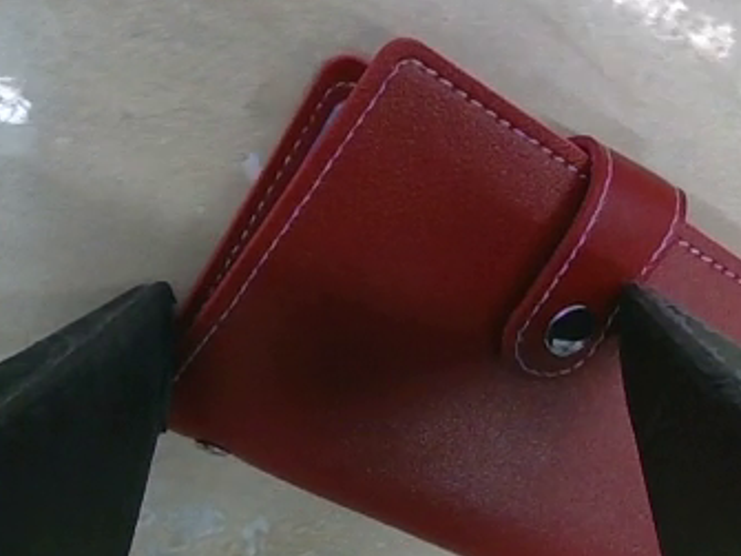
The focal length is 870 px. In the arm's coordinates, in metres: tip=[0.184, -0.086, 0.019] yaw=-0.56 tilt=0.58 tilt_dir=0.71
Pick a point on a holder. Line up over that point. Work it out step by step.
Holder: pixel (428, 397)
Where the gripper would land: (393, 302)
Gap right in the picture ≈ 0.005 m
Gap up in the picture ≈ -0.015 m
Picture right, in the arm's axes = (cos(yaw), sin(yaw)) = (cos(-0.56), sin(-0.56)) = (0.847, -0.531)
Picture up, in the arm's axes = (-sin(yaw), cos(yaw)) = (0.531, 0.847)
Move = gap right × picture right + gap up × picture up = 0.005 × (0.847, -0.531) + (-0.015) × (0.531, 0.847) = (-0.004, -0.015) m
Goal = tip + move = (0.184, -0.086) + (-0.004, -0.015) = (0.180, -0.101) m
Length of the move = √((-0.004)² + (-0.015)²) = 0.016 m
Lined up before moving (within 0.02 m)? 0.016 < 0.02, so yes
